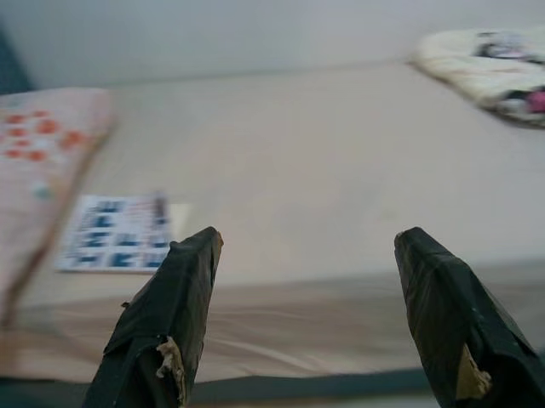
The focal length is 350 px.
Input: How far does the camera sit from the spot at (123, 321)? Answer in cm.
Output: 6.8 cm
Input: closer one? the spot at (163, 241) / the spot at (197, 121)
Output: The spot at (163, 241)
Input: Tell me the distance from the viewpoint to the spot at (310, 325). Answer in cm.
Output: 52.3 cm
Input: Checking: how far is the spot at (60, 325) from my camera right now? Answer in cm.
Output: 51.5 cm
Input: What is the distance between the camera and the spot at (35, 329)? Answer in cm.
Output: 52.0 cm
